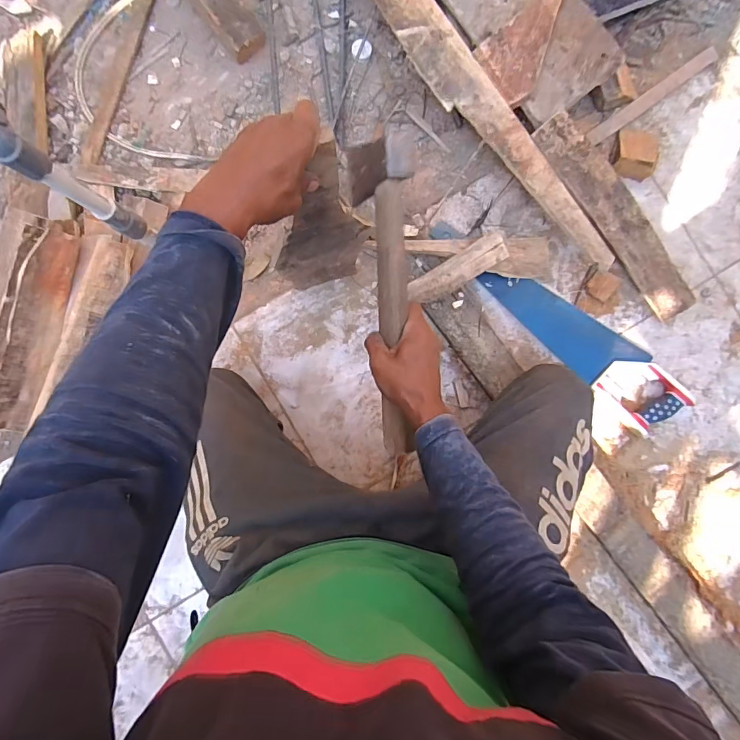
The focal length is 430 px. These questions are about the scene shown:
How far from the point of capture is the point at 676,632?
0.746 metres

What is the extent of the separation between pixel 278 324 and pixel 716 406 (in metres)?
0.816

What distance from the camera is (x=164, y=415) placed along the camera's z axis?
0.300m

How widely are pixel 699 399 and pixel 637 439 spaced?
0.137 m

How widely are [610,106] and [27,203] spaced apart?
1130 millimetres

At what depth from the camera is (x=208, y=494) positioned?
565mm

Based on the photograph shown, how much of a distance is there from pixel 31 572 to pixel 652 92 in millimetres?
1103

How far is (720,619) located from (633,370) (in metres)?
0.493

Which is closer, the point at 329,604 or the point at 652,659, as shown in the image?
the point at 329,604

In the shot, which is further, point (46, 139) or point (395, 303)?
point (46, 139)

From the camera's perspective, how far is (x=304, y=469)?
59.6 cm

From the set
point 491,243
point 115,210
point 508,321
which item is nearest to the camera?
point 115,210

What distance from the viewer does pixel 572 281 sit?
0.791m

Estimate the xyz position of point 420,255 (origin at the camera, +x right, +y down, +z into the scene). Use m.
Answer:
(0.088, -0.198, 0.746)

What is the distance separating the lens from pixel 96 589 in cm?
22.6

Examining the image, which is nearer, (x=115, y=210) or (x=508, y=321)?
(x=115, y=210)

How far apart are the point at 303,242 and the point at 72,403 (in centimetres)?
37.3

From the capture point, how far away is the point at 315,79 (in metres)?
0.880

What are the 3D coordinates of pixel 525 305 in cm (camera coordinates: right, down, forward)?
(28.8, -11.9, 79.7)

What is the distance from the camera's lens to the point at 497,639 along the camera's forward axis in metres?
0.356

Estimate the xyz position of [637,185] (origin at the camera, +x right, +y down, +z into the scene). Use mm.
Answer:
(500, -345, 802)

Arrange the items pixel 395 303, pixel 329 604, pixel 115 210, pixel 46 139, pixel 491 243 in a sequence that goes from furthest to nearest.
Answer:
1. pixel 46 139
2. pixel 491 243
3. pixel 115 210
4. pixel 395 303
5. pixel 329 604

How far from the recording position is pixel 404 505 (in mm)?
552
